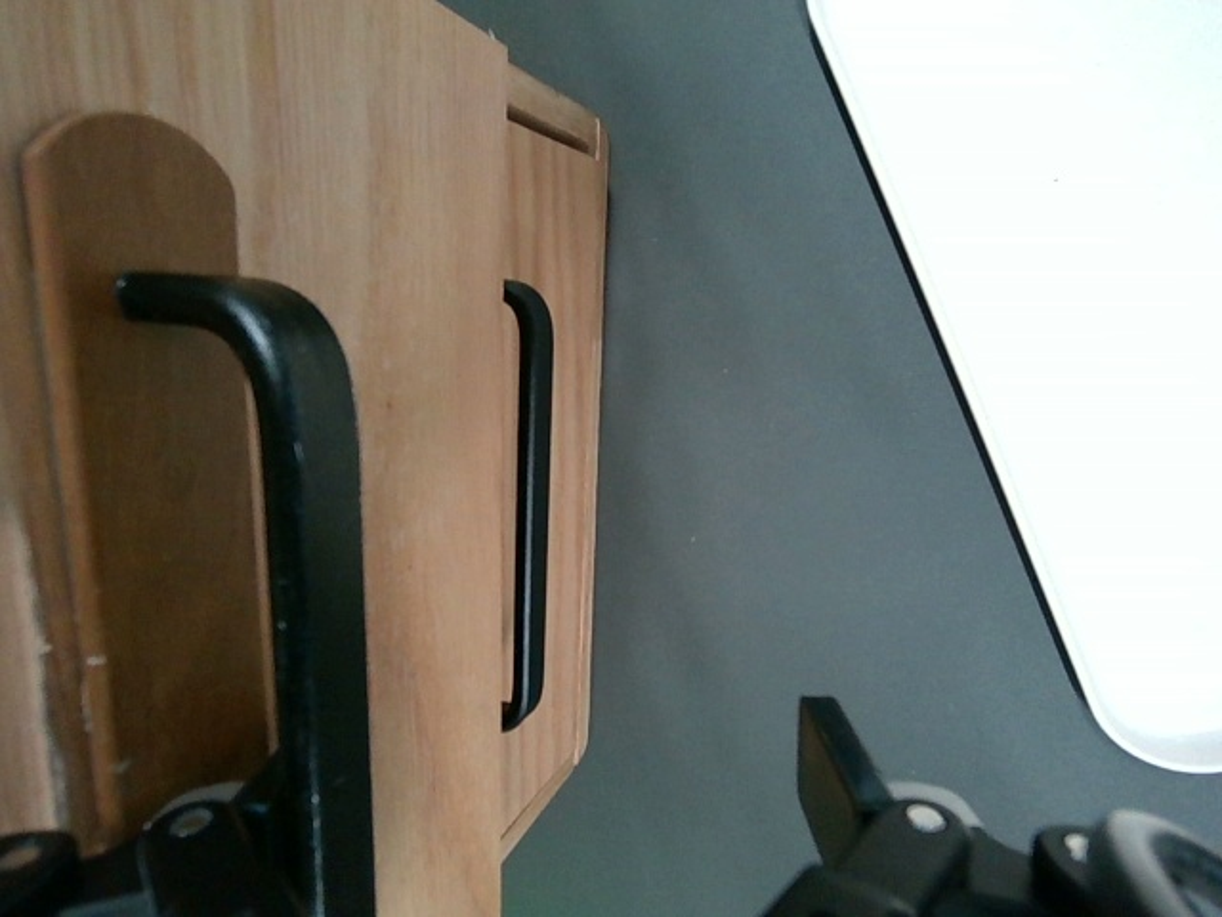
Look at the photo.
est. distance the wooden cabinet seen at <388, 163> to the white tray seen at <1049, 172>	26 centimetres.
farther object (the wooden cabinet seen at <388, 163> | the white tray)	The white tray.
